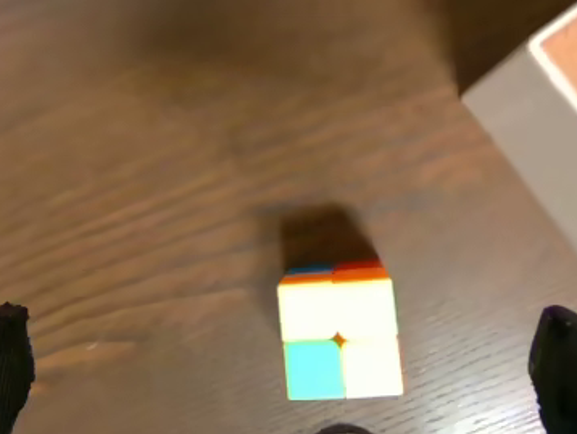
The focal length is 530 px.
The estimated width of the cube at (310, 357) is 24 mm.
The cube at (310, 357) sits 224 mm from the camera.
